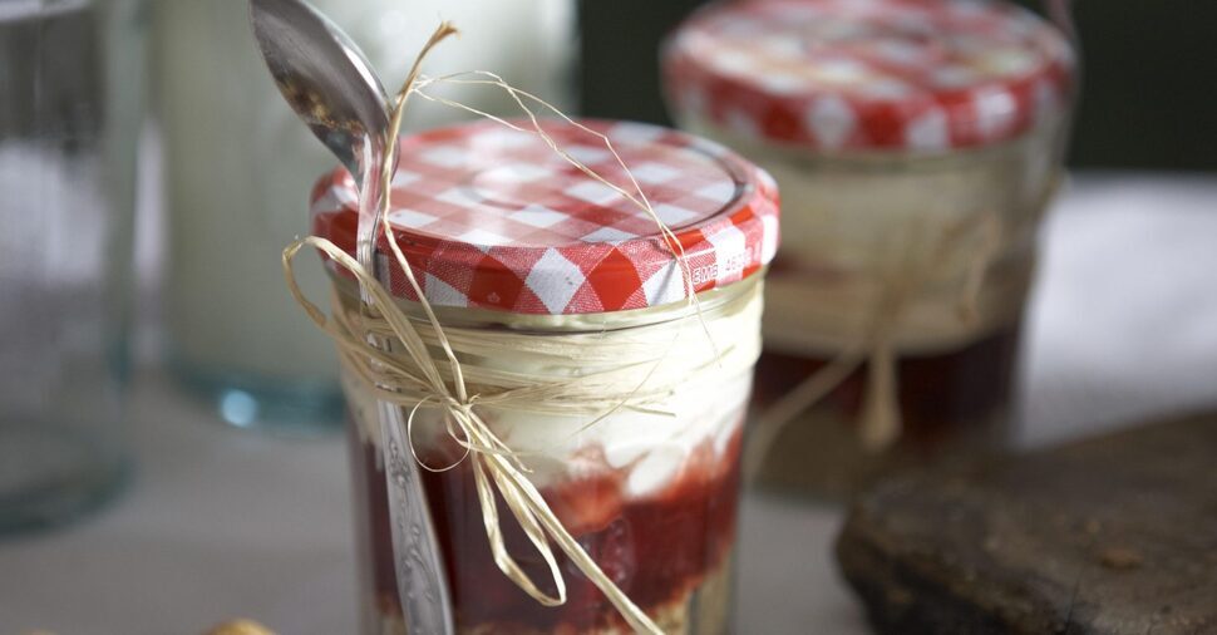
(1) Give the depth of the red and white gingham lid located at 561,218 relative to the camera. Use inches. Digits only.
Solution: 14.9
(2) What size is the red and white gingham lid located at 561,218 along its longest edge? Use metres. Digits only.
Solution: 0.082
